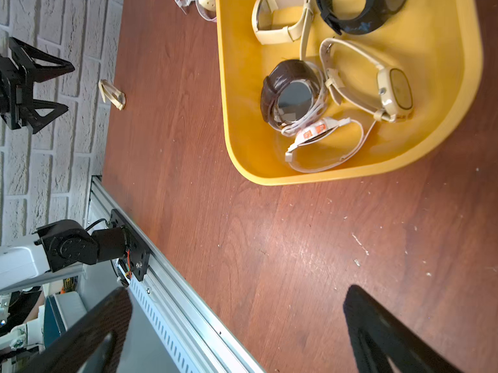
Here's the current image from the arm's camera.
### The cream strap located at x=336, y=85: lateral and vertical shift needed to align the TCP?
Right 7.9 cm; up 7.0 cm.

### What distance along the pointing axis separates the jaws from the cream strap located at x=336, y=85?
13.3 cm.

